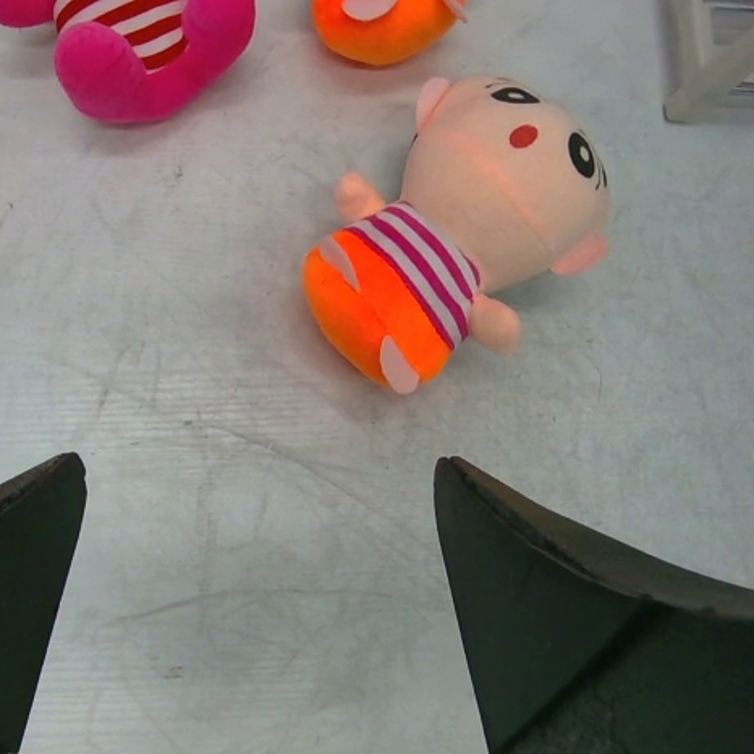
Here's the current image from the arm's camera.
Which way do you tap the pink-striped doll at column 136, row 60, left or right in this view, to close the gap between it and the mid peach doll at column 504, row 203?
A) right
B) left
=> A) right
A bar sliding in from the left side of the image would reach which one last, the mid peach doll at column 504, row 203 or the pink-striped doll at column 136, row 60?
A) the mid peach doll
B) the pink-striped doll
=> A) the mid peach doll
